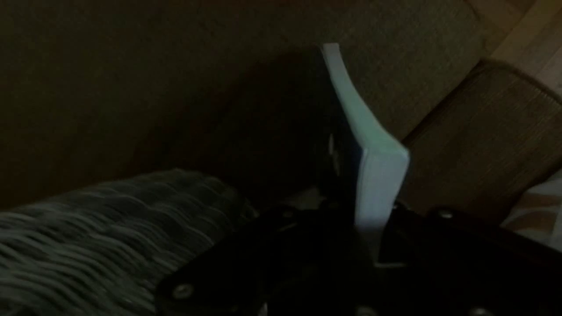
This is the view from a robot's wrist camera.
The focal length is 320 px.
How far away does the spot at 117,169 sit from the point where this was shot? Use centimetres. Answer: 39.2 centimetres
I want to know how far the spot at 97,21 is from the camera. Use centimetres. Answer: 36.3 centimetres
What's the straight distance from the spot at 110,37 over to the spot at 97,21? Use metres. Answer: 0.024 metres
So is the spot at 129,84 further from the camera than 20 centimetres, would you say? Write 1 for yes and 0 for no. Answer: 1
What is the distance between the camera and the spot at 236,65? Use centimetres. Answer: 34.2 centimetres
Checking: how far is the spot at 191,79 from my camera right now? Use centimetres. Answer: 35.5 centimetres
